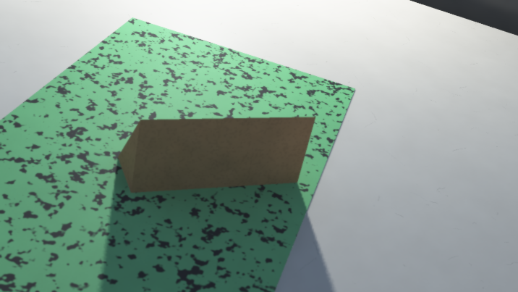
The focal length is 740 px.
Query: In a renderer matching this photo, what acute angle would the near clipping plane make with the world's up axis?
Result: 32 degrees
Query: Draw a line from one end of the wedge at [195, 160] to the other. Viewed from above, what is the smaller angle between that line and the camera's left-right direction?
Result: 21 degrees
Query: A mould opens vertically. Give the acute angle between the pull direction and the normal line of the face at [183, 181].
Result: 90 degrees
